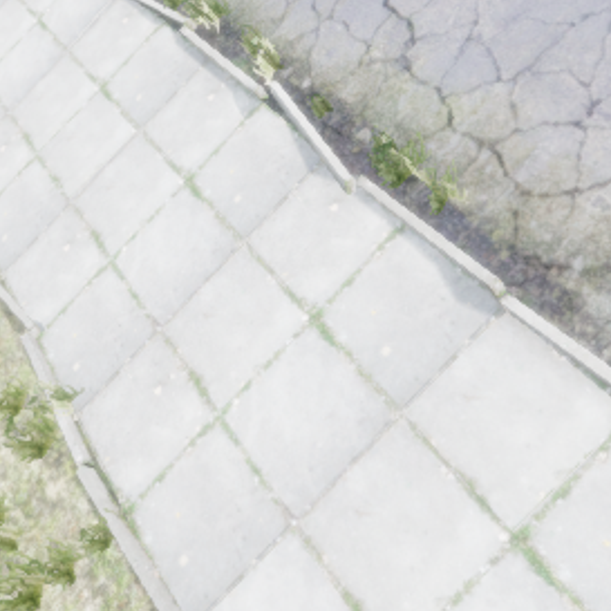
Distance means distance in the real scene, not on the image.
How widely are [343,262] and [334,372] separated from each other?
837 millimetres

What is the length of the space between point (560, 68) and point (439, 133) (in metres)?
0.97

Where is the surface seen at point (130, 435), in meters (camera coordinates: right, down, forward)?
(-1.36, 0.98, 5.70)

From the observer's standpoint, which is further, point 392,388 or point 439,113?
point 439,113

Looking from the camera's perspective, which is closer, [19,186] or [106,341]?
[106,341]

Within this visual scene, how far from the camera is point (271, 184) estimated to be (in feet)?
19.5

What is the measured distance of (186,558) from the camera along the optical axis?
5.11 metres

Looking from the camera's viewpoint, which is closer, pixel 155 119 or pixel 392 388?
pixel 392 388

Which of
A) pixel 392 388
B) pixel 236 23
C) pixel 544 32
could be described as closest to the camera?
pixel 392 388

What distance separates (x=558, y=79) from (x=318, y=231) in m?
2.09

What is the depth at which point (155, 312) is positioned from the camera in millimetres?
6036

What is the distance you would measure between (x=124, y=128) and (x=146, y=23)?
1.40 metres

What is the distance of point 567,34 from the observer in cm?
515

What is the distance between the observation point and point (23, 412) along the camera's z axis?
632cm

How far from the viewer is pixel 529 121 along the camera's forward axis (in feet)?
16.6

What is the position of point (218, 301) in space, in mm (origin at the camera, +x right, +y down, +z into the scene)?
(-704, -64, 5774)

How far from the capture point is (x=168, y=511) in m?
5.31

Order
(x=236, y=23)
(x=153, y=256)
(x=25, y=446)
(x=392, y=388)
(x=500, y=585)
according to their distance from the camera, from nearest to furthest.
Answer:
(x=500, y=585) < (x=392, y=388) < (x=25, y=446) < (x=153, y=256) < (x=236, y=23)

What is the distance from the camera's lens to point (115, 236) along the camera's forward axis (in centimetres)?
659

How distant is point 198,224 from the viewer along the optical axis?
6168 millimetres

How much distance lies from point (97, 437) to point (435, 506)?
281 cm

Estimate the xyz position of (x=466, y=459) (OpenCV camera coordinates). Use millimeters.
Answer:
(964, 900, 4418)

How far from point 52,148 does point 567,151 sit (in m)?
5.24
